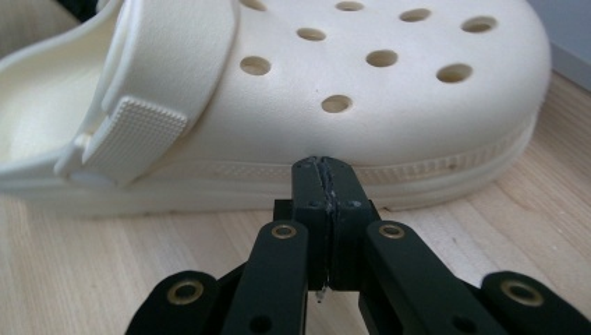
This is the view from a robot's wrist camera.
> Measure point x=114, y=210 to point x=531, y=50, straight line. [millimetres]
Approx. 196 mm
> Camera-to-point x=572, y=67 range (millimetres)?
Approx. 147 mm
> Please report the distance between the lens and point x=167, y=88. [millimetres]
Approx. 88 mm
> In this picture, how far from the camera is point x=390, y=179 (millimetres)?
Approx. 114 mm
